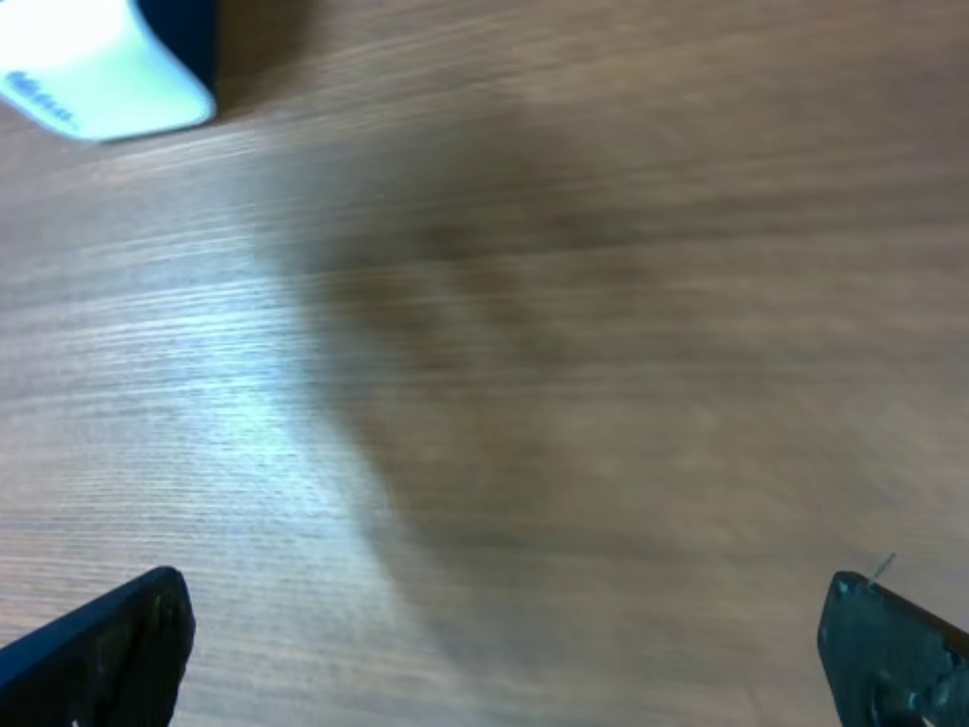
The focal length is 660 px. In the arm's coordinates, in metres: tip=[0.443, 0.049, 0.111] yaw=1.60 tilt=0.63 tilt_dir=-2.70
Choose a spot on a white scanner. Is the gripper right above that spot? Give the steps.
White scanner: pixel (101, 63)
Going straight down, the gripper lands at: (614, 524)
Gap right in the image ≈ -0.178 m
Gap up in the image ≈ 0.163 m
Image right, in the arm's axes = (cos(yaw), sin(yaw)) = (cos(1.60), sin(1.60)) = (-0.029, 1.000)
Image up, in the arm's axes = (-sin(yaw), cos(yaw)) = (-1.000, -0.029)
Move = gap right × image right + gap up × image up = -0.178 × (-0.029, 1.000) + 0.163 × (-1.000, -0.029) = (-0.158, -0.183) m
Goal = tip + move = (0.443, 0.049) + (-0.158, -0.183) = (0.285, -0.134) m
Distance to move = √((-0.158)² + (-0.183)²) = 0.242 m
Lined up (within 0.02 m)? 0.242 ≥ 0.02, so no
